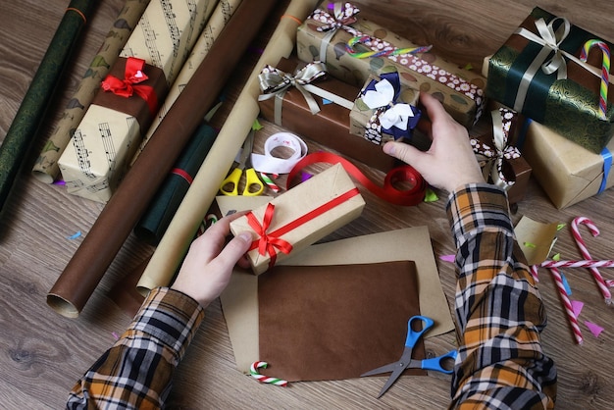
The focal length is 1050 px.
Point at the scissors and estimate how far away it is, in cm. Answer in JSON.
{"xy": [408, 356], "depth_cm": 140.0}
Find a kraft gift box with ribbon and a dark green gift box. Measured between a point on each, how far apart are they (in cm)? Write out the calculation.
Kraft gift box with ribbon: pixel (112, 128), depth ≈ 150.7 cm
Dark green gift box: pixel (551, 90), depth ≈ 143.0 cm
Gap in the image plane ≈ 61.7 cm
Depth gap = 150.7 - 143.0 = 7.7 cm
Total distance = sqrt(gap in the image plane^2 + depth gap^2) = sqrt(61.7^2 + 7.7^2) = 62.2 cm
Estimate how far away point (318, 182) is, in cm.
145.7
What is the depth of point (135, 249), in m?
1.504
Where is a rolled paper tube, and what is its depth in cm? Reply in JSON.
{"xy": [175, 186], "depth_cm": 150.7}
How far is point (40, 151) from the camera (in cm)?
157.2
